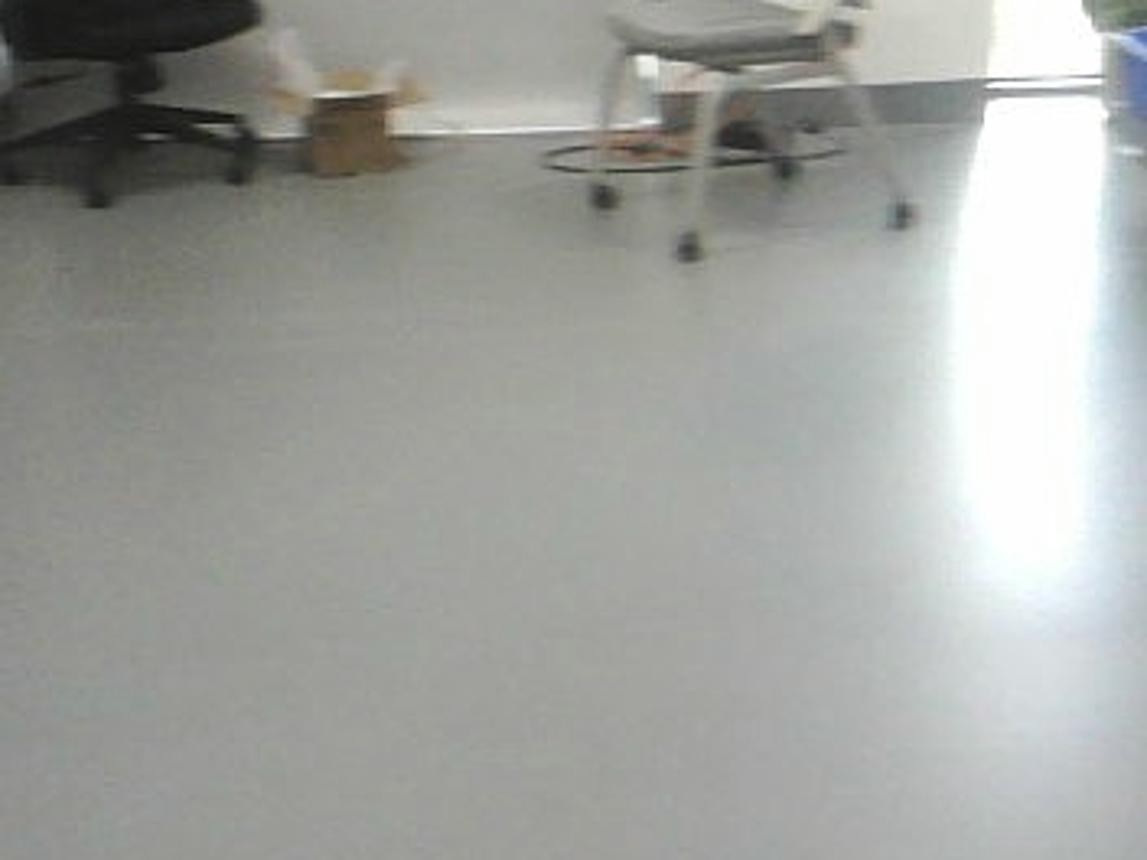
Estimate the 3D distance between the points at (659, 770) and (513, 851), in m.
0.197
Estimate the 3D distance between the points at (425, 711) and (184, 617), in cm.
38.8
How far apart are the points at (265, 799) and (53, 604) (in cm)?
57.3
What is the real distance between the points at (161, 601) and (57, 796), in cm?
38.2
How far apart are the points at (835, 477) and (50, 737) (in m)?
1.114
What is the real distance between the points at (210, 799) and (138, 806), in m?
0.070
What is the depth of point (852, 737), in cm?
171.2
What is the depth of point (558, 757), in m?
1.730
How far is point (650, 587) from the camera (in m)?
2.023
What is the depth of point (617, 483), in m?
2.282
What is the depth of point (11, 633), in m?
1.920
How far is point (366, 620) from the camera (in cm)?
194.4
